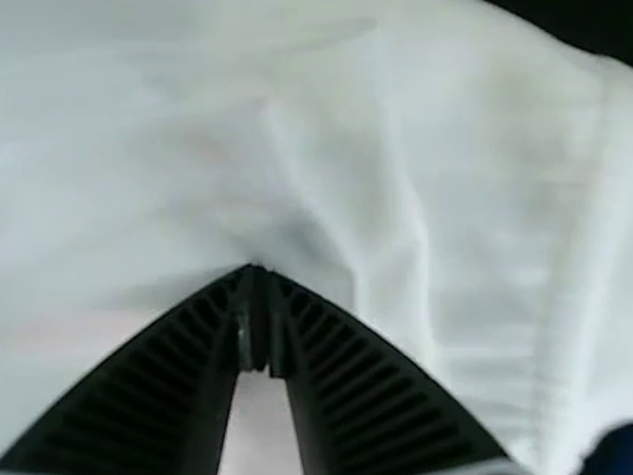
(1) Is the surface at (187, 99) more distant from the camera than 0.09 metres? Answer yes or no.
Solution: yes
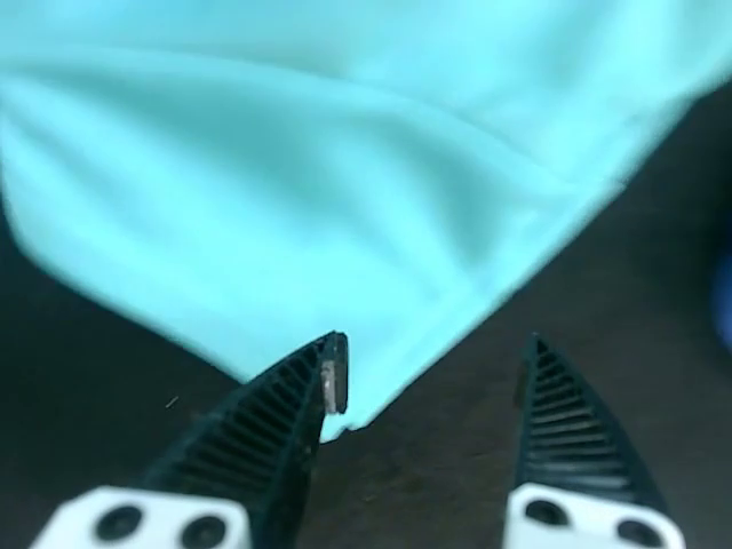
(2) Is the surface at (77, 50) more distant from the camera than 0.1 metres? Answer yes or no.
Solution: yes
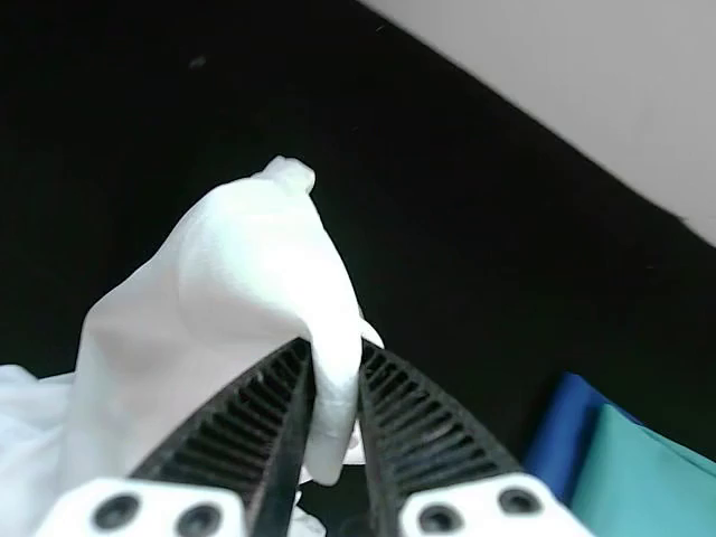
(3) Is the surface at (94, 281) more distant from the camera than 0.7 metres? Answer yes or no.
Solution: no
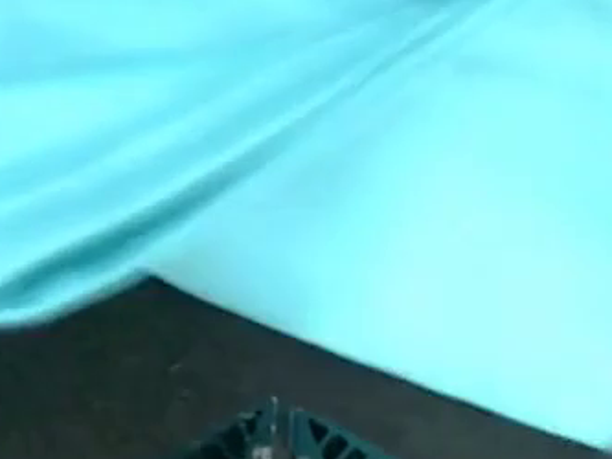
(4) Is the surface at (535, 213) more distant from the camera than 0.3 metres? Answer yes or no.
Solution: no
